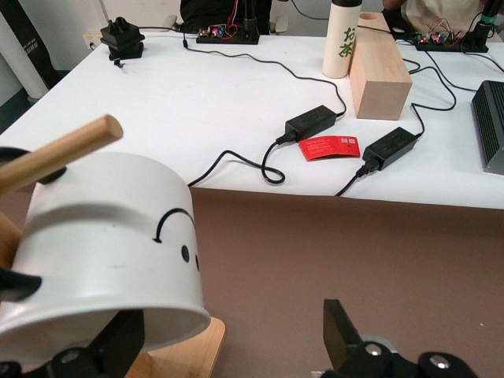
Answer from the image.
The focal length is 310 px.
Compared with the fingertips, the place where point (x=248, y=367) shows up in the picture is lower.
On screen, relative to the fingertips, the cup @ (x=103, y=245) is higher.
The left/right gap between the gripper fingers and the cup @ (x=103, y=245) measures 2 in to the left.
